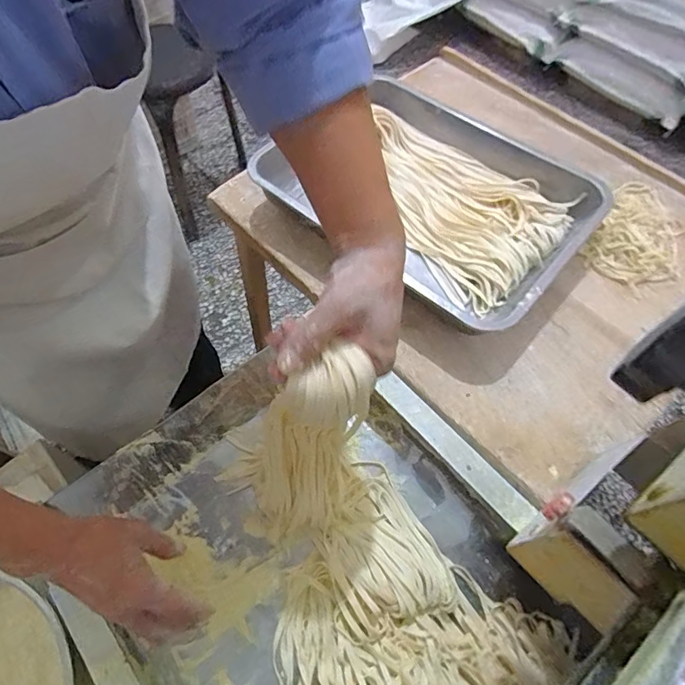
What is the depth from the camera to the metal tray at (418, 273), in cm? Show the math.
Edges: (263, 145), (519, 321)
Physical size across the line of sight ≈ 40.5 cm
Size in pixels = √((519 - 263)² + (321 - 145)²) = 311 px
Focal length ≈ 460 px
Distance = focal length × physical size / size in pixels = 460 × 40.5 / 311 = 59.9 cm
